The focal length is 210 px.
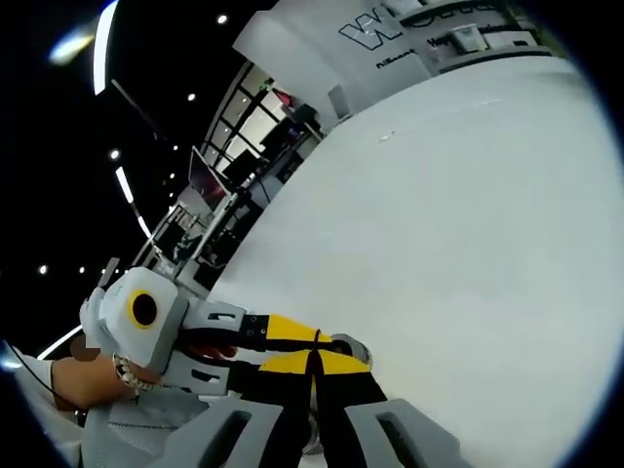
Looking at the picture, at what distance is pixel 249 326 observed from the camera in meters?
0.14

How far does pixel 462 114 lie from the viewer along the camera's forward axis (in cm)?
23.8

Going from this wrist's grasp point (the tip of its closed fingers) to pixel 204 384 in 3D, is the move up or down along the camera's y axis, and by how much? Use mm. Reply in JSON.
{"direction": "down", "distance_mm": 29}

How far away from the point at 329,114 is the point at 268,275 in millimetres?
2241

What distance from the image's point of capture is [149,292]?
0.11m

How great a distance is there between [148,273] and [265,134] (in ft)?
12.56

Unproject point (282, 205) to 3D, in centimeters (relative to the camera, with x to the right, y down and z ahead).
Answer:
(-9.3, -12.6, 57.6)

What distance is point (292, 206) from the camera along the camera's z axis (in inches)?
19.53

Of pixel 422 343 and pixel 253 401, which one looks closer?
pixel 253 401

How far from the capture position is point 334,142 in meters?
0.70

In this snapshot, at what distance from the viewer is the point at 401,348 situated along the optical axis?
0.393 feet

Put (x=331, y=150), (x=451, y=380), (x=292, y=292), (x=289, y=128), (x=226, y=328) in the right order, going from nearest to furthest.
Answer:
(x=451, y=380), (x=226, y=328), (x=292, y=292), (x=331, y=150), (x=289, y=128)

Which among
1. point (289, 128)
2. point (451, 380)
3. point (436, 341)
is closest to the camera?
point (451, 380)

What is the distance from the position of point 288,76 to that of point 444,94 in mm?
2144

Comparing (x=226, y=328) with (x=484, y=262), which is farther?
(x=226, y=328)

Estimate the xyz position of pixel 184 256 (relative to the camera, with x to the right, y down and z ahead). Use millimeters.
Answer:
(-2418, 144, 3296)

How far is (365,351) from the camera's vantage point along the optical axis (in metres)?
0.13

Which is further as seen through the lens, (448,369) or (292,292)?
(292,292)

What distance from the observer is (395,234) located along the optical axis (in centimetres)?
19.5

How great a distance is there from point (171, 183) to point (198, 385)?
5.30 m

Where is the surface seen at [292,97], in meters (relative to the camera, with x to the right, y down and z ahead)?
(-0.253, -1.775, 1.917)

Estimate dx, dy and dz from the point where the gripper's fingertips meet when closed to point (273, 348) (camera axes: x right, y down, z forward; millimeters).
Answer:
(-34, 12, 13)

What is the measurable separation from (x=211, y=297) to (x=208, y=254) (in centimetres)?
356.4

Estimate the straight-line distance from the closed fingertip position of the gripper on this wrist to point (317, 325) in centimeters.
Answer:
6.5

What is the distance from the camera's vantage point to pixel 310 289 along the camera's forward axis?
23.4 centimetres

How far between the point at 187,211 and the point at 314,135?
4.02 meters

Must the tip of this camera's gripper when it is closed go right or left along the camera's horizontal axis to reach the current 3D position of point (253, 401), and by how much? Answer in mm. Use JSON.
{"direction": "left", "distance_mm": 25}
